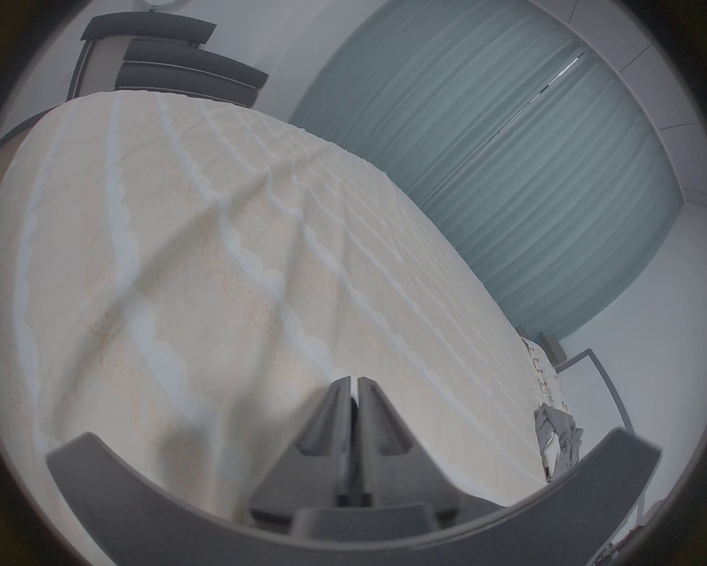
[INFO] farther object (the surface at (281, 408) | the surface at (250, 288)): the surface at (250, 288)
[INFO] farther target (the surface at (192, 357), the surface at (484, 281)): the surface at (484, 281)
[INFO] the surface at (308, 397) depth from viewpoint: 3.8 inches
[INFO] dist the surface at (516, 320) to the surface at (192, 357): 75.9 inches
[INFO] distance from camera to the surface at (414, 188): 53.1 inches
